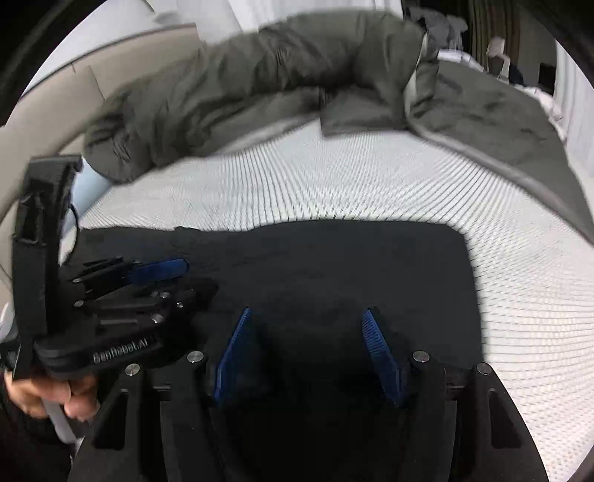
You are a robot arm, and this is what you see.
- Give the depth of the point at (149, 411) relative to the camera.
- 4.9 cm
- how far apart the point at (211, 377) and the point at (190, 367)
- 1.0 cm
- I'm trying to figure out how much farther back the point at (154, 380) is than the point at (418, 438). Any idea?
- 2.1 cm
